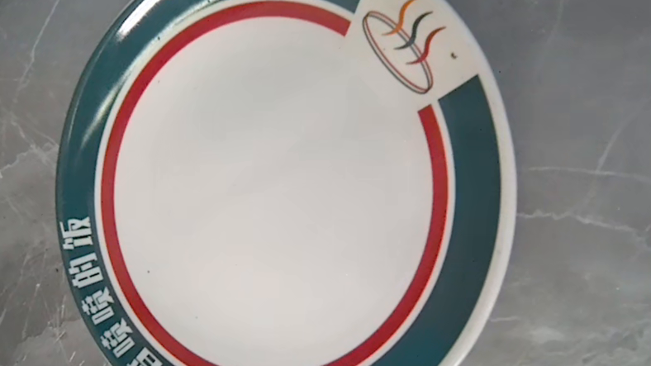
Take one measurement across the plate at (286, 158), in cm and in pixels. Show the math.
Actual span ≈ 17.8 cm
Opposite edges: (57, 193), (515, 193)
Apparent span = 515 − 57 = 458 px
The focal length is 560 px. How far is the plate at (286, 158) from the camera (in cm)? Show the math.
Distance = focal length × actual span / apparent span = 560 × 17.8 / 458 = 21.8 cm
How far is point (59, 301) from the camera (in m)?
0.264
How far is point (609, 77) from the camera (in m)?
0.193
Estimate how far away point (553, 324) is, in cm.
19.8
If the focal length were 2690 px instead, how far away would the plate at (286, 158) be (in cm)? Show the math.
Distance = focal length × actual span / apparent span = 2690 × 17.8 / 458 = 104.5 cm
